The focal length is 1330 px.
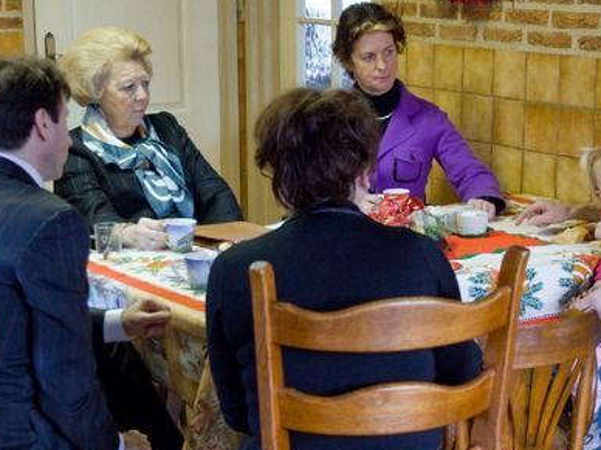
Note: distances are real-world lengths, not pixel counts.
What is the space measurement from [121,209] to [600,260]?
1.28 meters

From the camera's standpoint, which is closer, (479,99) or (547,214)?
(547,214)

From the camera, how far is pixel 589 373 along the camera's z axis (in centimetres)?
272

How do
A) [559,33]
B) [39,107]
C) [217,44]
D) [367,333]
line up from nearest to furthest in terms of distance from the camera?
[367,333] → [39,107] → [559,33] → [217,44]

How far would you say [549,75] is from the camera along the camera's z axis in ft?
13.3

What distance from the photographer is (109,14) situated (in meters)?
5.12

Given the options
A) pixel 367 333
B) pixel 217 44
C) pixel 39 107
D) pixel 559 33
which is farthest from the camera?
pixel 217 44

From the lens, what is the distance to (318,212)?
2.16 metres

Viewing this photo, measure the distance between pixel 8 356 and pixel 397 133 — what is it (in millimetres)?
1982

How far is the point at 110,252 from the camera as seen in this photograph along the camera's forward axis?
320 centimetres

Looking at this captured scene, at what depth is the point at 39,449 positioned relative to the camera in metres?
2.36

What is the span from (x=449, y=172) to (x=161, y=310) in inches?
61.2

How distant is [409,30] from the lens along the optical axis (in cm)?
461

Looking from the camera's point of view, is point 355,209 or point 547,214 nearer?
point 355,209

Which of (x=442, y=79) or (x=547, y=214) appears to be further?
(x=442, y=79)

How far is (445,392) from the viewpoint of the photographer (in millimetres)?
2041

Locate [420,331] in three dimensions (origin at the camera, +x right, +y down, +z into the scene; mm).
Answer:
(181, 161, 1994)

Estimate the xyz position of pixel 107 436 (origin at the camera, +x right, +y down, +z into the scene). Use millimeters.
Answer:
(-359, 395, 2469)

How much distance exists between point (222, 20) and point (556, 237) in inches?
95.2

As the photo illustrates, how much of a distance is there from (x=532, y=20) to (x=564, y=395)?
5.64ft

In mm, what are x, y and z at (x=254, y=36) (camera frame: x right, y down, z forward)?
(-188, -780, 5505)

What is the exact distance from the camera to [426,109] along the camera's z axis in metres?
4.10

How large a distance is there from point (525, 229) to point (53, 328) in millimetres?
1589
